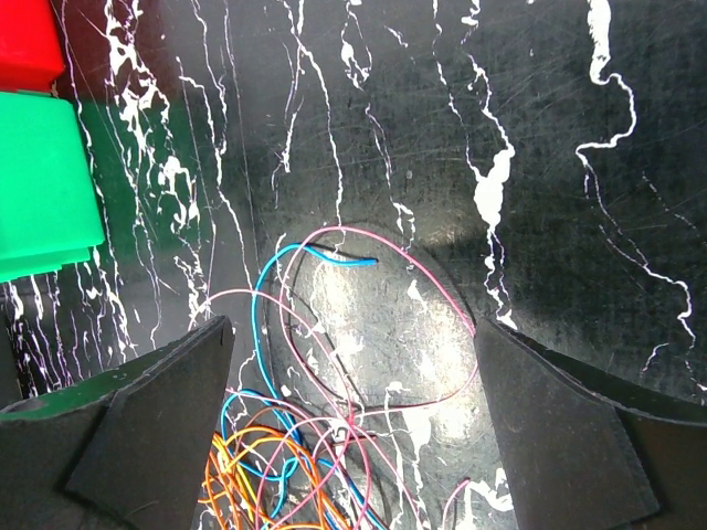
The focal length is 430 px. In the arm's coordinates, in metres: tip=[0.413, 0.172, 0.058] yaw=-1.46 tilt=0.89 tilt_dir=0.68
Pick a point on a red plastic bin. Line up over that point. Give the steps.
Red plastic bin: pixel (30, 52)
Where the gripper would land: (411, 300)
Gap right in the image ~ -0.262 m
Gap up in the image ~ 0.142 m
Image right, in the arm's axes = (cos(yaw), sin(yaw)) = (cos(-1.46), sin(-1.46)) = (0.111, -0.994)
Image up, in the arm's axes = (-sin(yaw), cos(yaw)) = (0.994, 0.111)
Move = gap right * image right + gap up * image up = -0.262 * (0.111, -0.994) + 0.142 * (0.994, 0.111) = (0.112, 0.276) m
Target = tip + move = (0.413, 0.172) + (0.112, 0.276) = (0.525, 0.448) m
Distance to move = sqrt(0.112**2 + 0.276**2) = 0.298 m
Lined up to begin with (within 0.02 m)? 0.298 >= 0.02, so no
